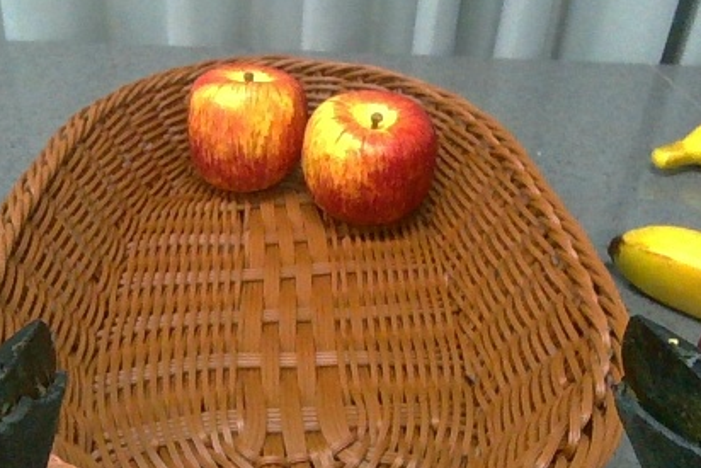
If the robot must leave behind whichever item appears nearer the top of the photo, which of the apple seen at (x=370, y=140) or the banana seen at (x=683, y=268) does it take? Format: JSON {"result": "the banana"}
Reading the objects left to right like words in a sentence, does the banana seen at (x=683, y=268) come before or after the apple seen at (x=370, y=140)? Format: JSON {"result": "after"}
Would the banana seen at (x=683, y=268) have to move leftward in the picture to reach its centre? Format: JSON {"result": "yes"}
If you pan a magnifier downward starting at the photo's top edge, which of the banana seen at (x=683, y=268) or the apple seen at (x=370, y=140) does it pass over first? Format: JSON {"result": "the apple"}
